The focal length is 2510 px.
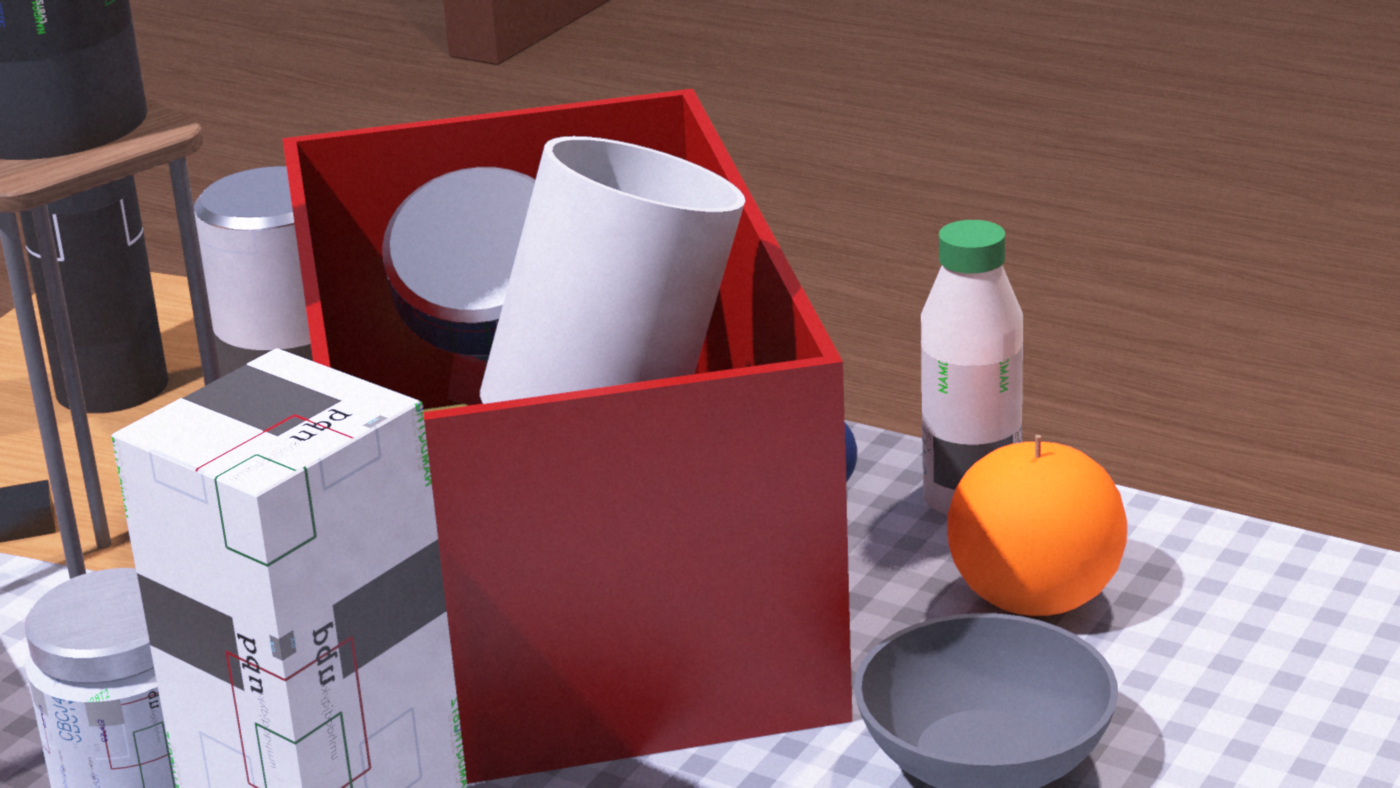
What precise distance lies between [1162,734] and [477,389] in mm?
336

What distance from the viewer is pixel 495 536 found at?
97.1 centimetres

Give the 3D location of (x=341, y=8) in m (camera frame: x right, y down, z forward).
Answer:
(-0.547, -0.588, 3.824)

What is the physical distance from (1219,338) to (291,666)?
2012mm

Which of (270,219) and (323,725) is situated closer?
(323,725)

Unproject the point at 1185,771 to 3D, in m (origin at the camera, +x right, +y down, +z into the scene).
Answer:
(0.195, 0.152, 1.006)

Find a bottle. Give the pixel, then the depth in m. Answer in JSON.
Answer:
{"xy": [969, 359], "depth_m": 1.145}

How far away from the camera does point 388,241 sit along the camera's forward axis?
111.5cm

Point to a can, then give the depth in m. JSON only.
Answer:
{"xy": [456, 255], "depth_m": 1.108}

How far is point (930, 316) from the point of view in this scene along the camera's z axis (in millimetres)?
1151

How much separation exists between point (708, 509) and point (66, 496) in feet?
0.85

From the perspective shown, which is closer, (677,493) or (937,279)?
(677,493)

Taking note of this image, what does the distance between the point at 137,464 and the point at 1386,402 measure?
1.95 metres

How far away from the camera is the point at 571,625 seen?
3.271 feet

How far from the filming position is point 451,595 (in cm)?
98.0

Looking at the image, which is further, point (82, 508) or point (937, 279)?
point (82, 508)

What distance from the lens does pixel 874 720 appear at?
98.7cm

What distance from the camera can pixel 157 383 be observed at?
133.5 centimetres

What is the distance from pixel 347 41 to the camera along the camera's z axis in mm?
3694
